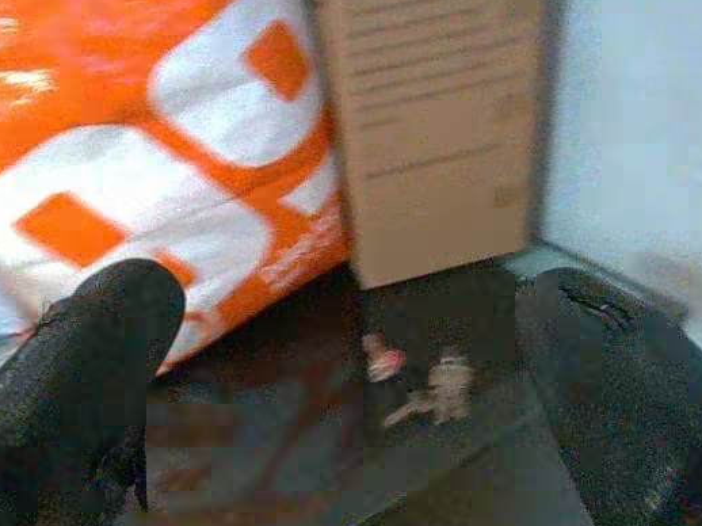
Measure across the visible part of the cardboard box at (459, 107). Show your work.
Actual span ~ 17.5 cm
Edge pixels: (334, 107), (540, 107)
Span in pixels = 540 - 334 = 206 px
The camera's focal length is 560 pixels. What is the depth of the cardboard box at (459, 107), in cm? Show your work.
Distance from the camera = focal length * actual span / span in pixels = 560 * 17.5 / 206 = 47.6 cm
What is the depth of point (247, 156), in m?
0.425
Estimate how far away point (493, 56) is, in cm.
43.3
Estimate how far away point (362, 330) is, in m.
0.480
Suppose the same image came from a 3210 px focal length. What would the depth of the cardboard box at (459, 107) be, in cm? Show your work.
Distance from the camera = focal length * actual span / span in pixels = 3210 * 17.5 / 206 = 272.7 cm
